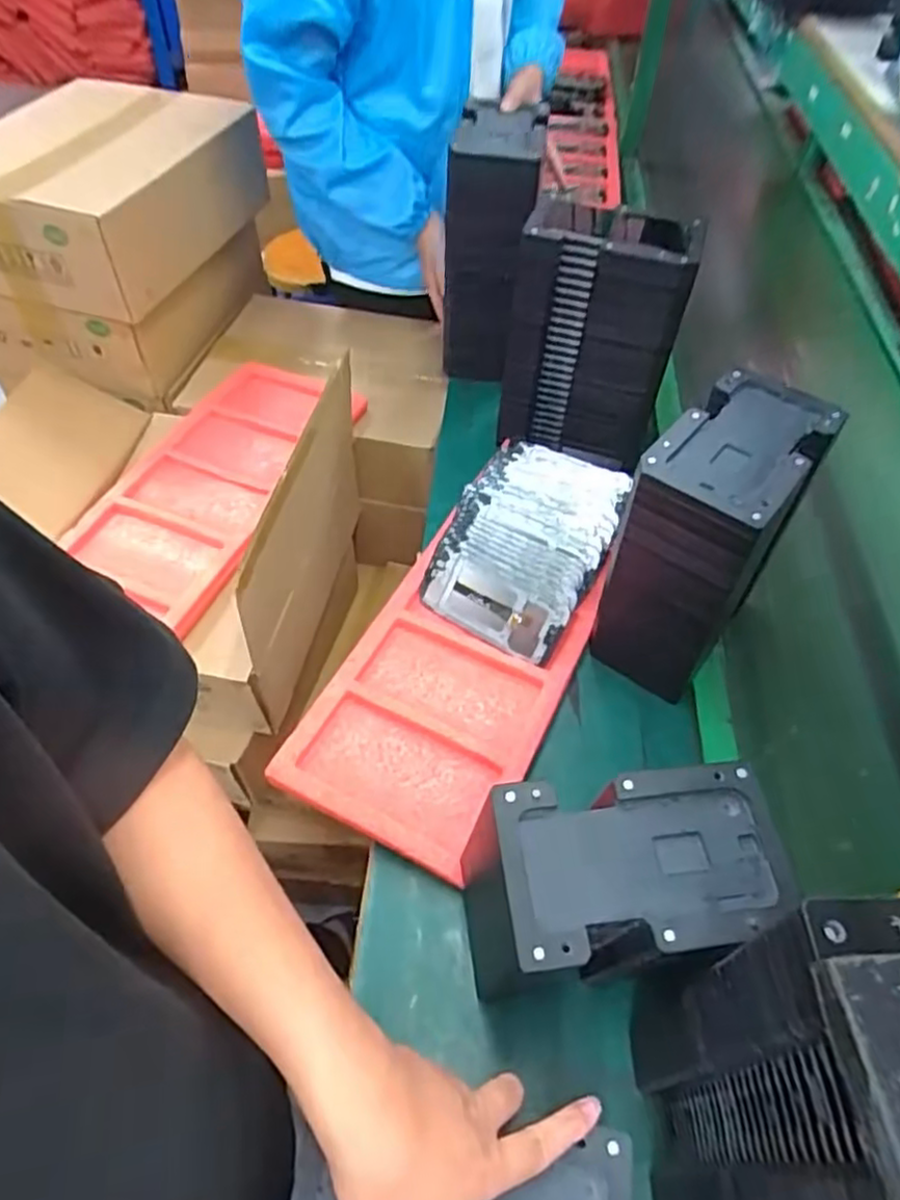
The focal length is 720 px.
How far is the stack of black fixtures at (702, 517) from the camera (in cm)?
70.7
